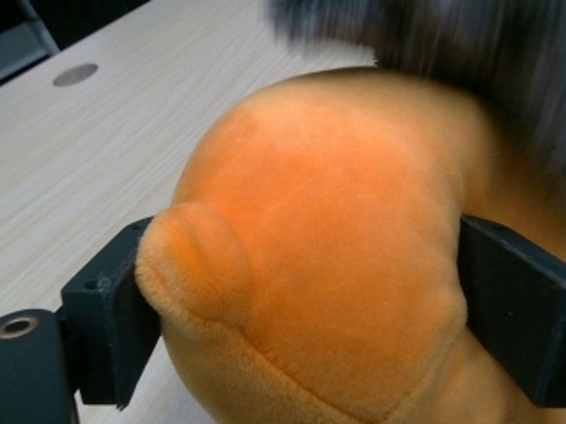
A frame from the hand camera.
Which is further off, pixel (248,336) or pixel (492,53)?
pixel (492,53)
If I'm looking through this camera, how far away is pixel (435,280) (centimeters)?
about 7 cm
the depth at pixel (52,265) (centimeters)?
about 22 cm
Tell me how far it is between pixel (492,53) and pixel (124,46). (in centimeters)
about 44 cm
